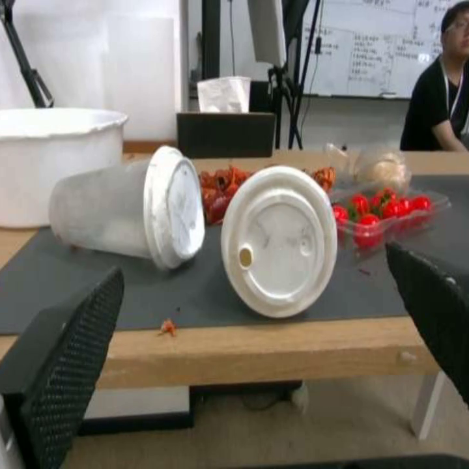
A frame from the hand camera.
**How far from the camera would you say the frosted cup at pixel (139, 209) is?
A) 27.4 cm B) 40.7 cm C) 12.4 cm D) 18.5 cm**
A) 27.4 cm

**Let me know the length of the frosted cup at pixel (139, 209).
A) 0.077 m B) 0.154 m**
B) 0.154 m

